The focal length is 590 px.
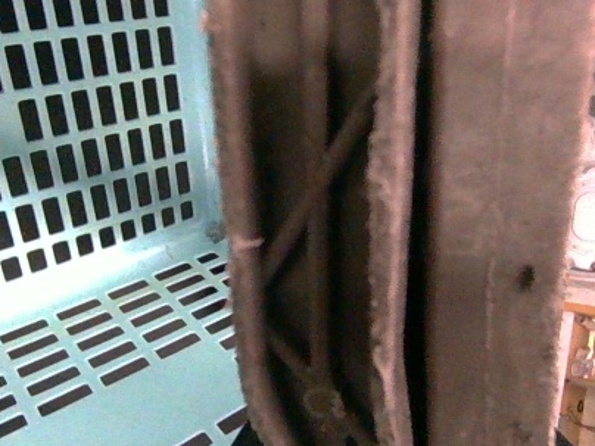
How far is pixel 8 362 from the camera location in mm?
297

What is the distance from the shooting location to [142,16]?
1.039 ft

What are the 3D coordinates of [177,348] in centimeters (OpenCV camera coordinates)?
(-6.1, 6.3, 30.2)

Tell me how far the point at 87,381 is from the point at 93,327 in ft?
0.133

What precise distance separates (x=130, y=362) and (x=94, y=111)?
13.5 centimetres

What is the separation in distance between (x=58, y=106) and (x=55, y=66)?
2.0 cm

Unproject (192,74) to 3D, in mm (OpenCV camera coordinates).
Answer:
(-61, -87, 347)

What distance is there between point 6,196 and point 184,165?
0.334ft

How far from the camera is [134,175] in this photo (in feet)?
1.135

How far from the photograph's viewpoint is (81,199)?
0.330 meters

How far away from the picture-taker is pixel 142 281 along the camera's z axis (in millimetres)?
350

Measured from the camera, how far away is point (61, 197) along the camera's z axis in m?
0.323

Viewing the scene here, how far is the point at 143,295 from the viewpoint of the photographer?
33.9 centimetres

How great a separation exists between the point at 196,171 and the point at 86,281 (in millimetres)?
93

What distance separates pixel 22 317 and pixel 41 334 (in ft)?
0.075

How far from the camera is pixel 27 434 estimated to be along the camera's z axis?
25.7 centimetres

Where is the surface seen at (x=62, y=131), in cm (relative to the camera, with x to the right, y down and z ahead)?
(-12.3, -4.8, 31.3)

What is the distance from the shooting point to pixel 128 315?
0.325 m
